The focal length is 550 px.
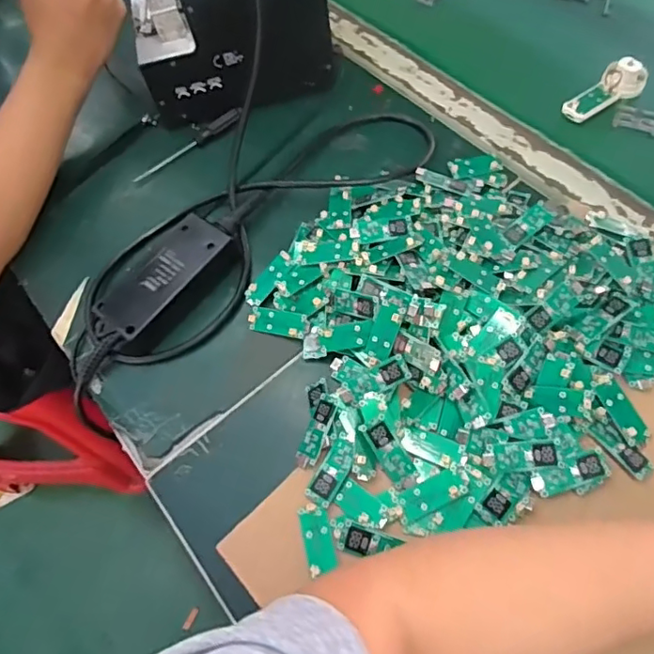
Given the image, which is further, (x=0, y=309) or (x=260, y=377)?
(x=0, y=309)

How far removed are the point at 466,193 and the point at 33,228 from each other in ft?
1.297

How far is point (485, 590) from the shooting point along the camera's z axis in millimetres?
304

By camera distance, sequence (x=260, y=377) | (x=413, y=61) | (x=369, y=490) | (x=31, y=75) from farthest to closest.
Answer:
(x=413, y=61) → (x=31, y=75) → (x=260, y=377) → (x=369, y=490)

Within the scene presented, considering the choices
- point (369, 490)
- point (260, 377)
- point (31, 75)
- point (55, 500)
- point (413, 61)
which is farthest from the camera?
point (55, 500)

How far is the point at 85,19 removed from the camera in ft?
1.615

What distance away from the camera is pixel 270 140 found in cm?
53.7

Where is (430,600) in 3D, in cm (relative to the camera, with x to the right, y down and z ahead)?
(5.4, 13.7, 29.3)

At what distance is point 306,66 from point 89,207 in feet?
0.803

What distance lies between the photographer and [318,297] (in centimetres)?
44.0

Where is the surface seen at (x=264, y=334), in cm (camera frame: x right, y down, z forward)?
(-4.8, 0.3, 44.6)

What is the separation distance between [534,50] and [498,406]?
0.422 m

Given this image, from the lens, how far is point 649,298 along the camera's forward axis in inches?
15.91

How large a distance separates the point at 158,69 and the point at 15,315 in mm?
357

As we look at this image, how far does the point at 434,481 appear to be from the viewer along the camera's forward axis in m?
0.371

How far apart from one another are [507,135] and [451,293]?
20.2cm

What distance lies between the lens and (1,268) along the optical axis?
49.6 cm

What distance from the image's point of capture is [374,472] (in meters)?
0.386

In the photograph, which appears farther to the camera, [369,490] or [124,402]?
[124,402]

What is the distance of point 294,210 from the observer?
498mm

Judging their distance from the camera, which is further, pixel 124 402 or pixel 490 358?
pixel 124 402

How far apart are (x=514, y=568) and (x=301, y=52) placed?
45.0cm

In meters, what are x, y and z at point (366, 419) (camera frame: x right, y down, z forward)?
(0.029, 0.061, 0.390)
